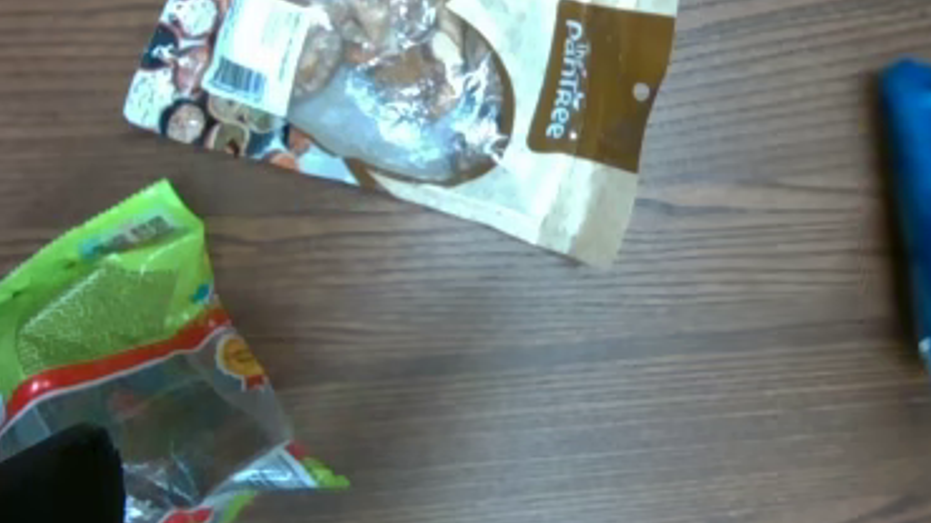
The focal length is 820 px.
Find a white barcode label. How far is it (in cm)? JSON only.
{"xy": [247, 79], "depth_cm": 34.3}
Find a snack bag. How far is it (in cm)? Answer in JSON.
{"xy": [431, 71], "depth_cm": 35.5}
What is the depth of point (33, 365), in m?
0.293
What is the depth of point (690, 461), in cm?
39.4
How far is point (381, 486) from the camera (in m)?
0.372
